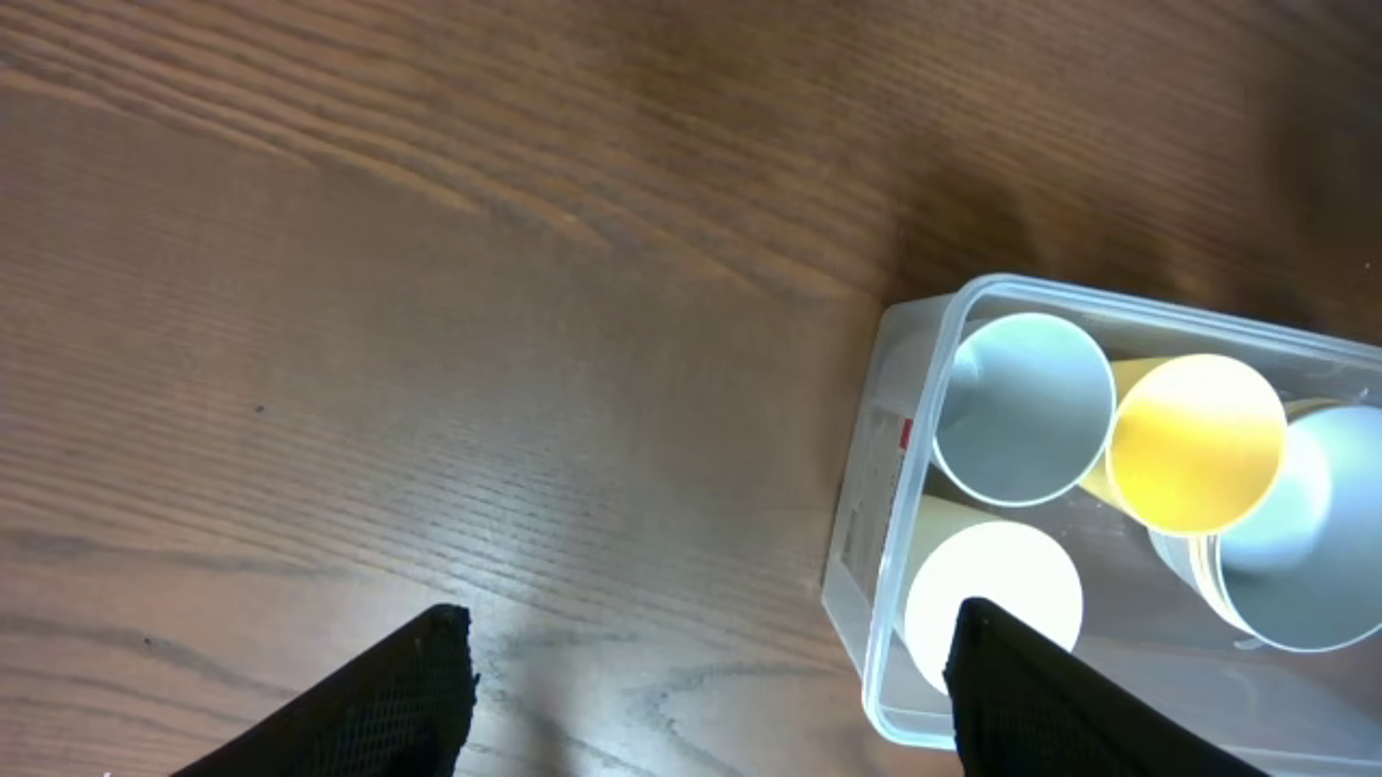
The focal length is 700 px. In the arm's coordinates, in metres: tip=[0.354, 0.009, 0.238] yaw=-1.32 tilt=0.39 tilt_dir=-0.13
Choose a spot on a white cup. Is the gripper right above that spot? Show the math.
White cup: at (1024, 428)
Going straight down, the gripper lands at: (618, 407)
Error right in the image ≈ 0.178 m
Error up in the image ≈ -0.004 m
Image right, in the arm's axes = (cos(yaw), sin(yaw)) = (cos(-1.32), sin(-1.32)) = (0.248, -0.969)
Image up, in the arm's axes = (-sin(yaw), cos(yaw)) = (0.969, 0.248)
Move = error right × image right + error up × image up = 0.178 × (0.248, -0.969) + (-0.004) × (0.969, 0.248) = (0.040, -0.173) m
New position = tip + move = (0.354, 0.009) + (0.040, -0.173) = (0.394, -0.164) m
Distance to move = √(0.040² + (-0.173)²) = 0.178 m
Lined up (within 0.02 m)? 0.178 ≥ 0.02, so no
